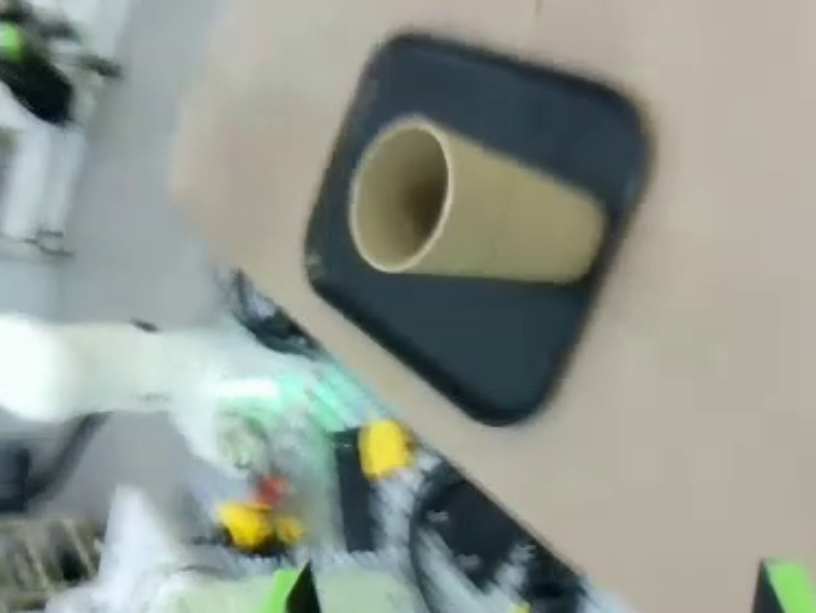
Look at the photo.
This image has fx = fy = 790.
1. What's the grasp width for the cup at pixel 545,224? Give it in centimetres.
8 cm
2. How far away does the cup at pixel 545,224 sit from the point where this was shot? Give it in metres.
0.48 m
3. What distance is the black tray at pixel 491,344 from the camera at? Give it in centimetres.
60 cm
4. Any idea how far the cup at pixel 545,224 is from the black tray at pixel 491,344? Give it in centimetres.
14 cm
